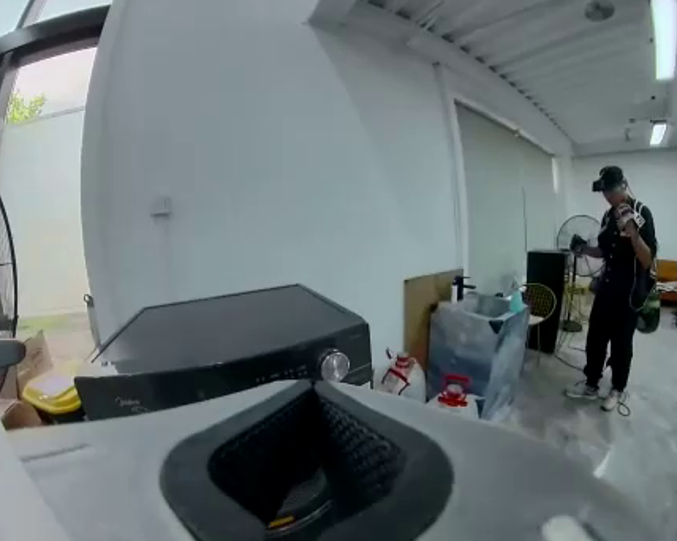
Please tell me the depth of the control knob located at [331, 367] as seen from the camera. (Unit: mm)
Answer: I'd estimate 435 mm.
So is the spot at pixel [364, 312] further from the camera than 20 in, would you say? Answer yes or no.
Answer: yes
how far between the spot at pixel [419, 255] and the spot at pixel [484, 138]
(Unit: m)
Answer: The distance is about 1.656 m.
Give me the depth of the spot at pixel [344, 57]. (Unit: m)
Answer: 1.155 m.
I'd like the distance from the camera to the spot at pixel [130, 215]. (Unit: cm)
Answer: Close to 79.2 cm.
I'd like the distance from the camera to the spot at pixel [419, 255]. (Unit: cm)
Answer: I'd say 158.8 cm.
